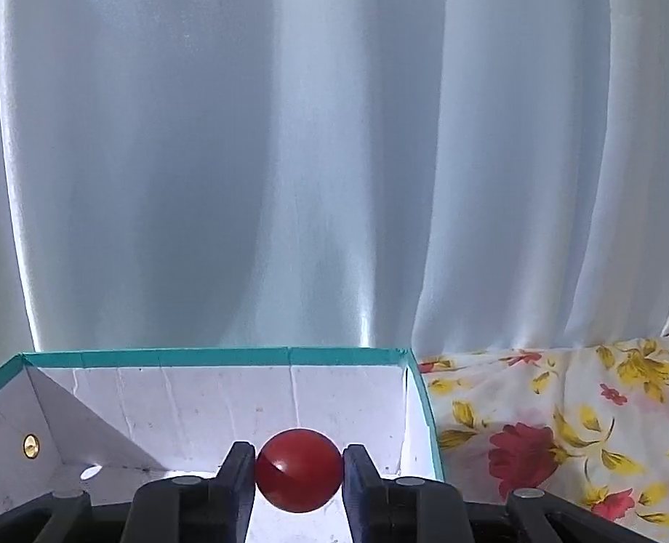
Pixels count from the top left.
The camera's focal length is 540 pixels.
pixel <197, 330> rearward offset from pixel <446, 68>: 6.4 cm
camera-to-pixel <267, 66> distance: 39.2 cm
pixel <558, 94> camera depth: 41.4 cm
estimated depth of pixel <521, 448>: 39.1 cm
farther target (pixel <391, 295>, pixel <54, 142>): pixel <391, 295>
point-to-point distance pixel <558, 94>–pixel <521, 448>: 28.9 cm
